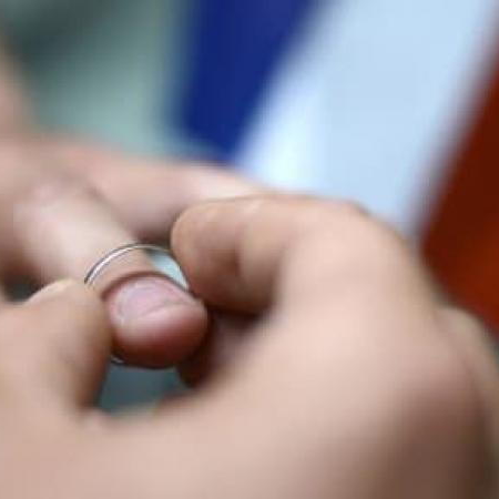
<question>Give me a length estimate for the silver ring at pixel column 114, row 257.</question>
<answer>2.0 centimetres</answer>
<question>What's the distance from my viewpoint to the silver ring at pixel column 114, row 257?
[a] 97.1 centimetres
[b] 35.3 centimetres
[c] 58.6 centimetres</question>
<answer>b</answer>
